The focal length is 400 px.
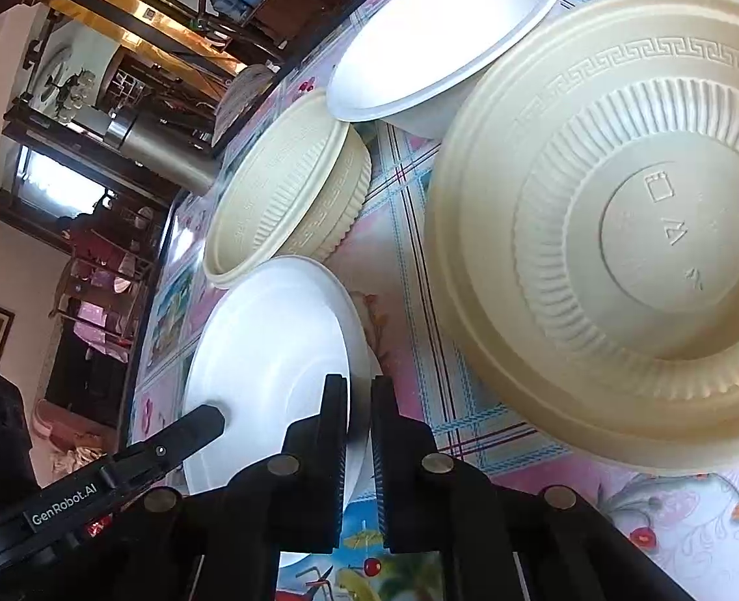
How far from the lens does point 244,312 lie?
0.187 metres

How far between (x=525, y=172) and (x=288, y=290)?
108 mm

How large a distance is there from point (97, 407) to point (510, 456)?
4.186 meters

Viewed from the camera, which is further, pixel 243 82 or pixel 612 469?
pixel 243 82

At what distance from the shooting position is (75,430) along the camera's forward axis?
2.763 meters

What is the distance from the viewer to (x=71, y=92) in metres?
3.854

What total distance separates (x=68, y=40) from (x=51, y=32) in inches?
70.34

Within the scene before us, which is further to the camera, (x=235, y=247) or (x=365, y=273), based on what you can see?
(x=235, y=247)

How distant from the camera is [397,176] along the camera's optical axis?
225 mm

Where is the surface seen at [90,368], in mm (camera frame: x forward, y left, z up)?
(3325, 2834, -728)

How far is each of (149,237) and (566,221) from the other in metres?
3.420

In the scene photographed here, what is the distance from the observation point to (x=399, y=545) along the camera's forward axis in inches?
2.63

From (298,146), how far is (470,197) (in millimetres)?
197

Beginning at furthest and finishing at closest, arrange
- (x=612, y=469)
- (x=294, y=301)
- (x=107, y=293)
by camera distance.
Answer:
(x=107, y=293)
(x=294, y=301)
(x=612, y=469)

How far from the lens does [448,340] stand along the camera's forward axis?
161mm

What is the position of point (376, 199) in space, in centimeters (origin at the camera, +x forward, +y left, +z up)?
(23.2, -0.4, 5.9)

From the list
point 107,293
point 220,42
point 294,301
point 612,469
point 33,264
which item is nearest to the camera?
point 612,469

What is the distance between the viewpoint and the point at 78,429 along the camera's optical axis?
2.799 metres

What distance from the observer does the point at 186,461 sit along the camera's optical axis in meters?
0.171

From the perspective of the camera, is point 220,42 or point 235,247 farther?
point 220,42

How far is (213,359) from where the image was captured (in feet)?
0.632

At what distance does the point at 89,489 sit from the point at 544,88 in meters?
0.224

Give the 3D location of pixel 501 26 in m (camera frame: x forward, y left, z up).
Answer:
(0.191, -0.083, 0.164)
